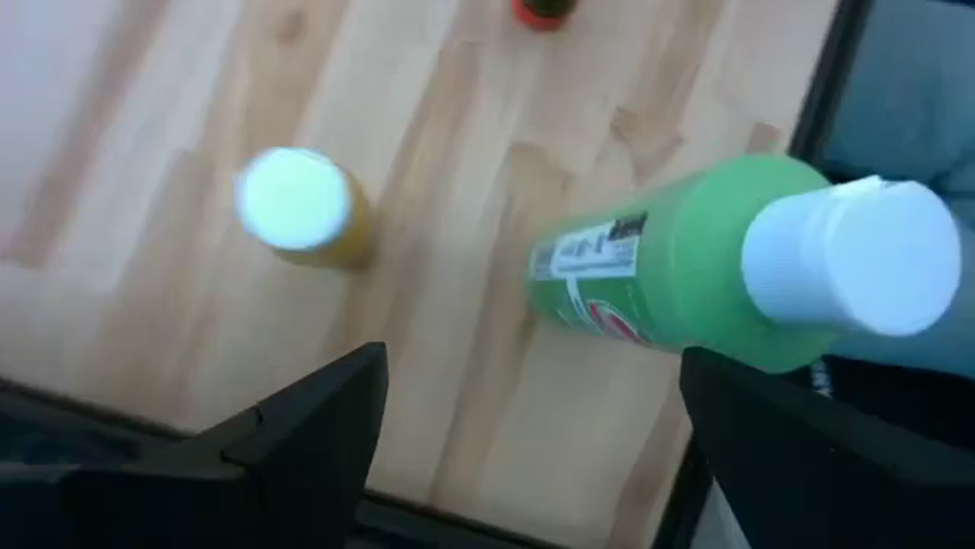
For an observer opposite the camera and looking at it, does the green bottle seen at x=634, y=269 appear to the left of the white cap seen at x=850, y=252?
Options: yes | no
no
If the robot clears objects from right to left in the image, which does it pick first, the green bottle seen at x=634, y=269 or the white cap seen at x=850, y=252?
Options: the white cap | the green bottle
the white cap
